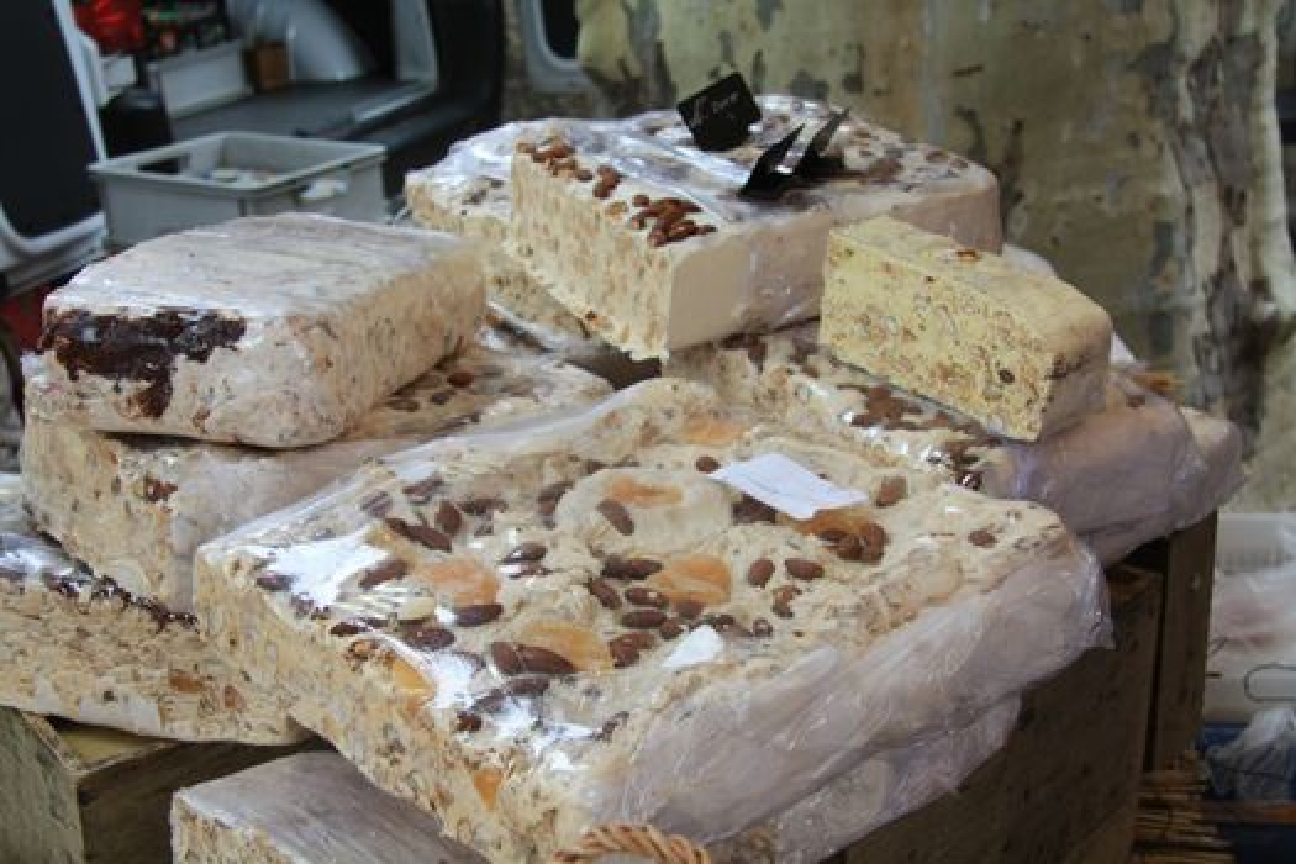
Prompt: What's the camera's distance to the wooden crate at (1181,638), in meters? Return JSON.
Response: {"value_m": 1.75}

